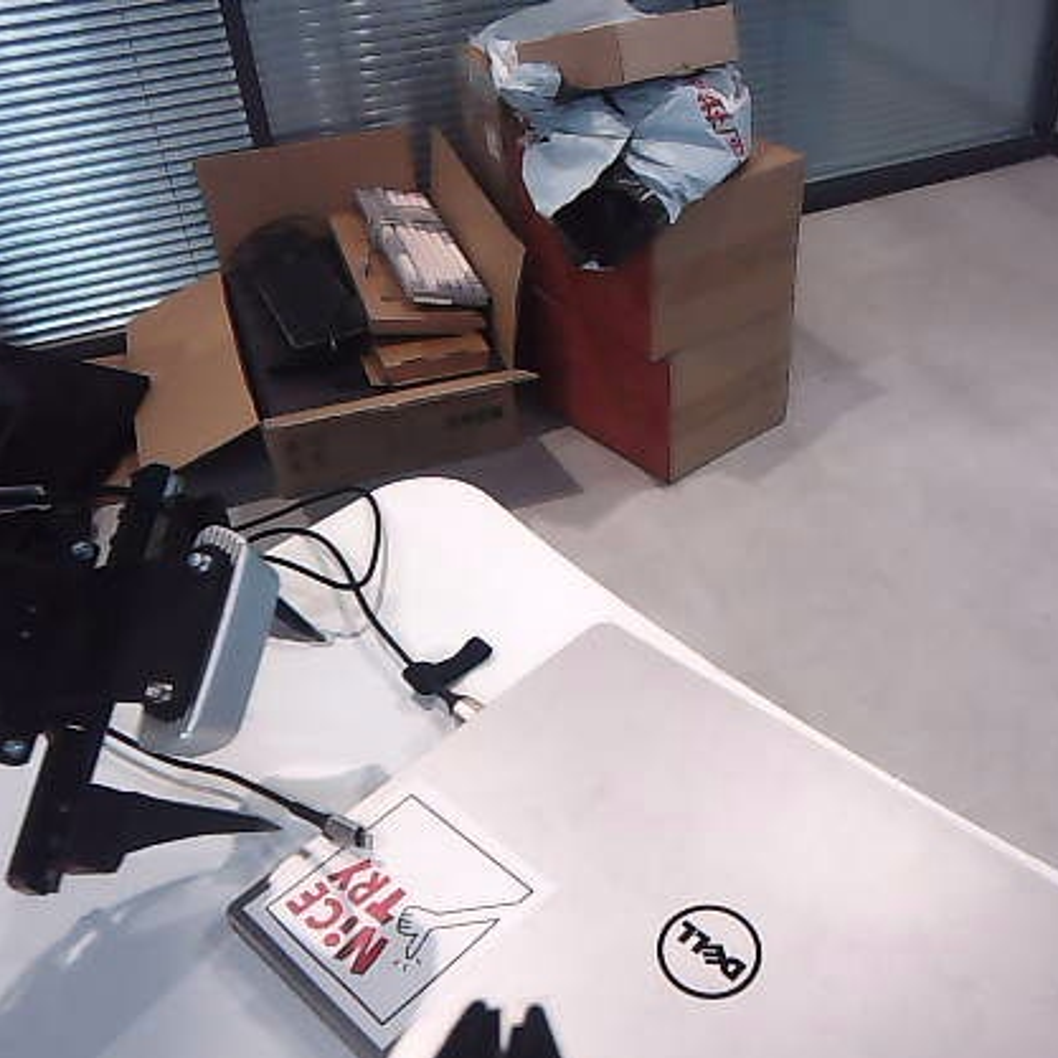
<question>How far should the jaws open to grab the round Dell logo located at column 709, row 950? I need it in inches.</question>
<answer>Approx. 1.5 in.</answer>
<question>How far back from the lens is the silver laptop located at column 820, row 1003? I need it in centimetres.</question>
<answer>Approx. 42.7 cm.</answer>
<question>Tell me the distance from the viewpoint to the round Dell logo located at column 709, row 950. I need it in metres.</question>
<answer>Approx. 0.445 m.</answer>
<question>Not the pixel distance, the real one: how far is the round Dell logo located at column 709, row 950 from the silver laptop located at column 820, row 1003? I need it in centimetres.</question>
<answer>Approx. 4.6 cm.</answer>
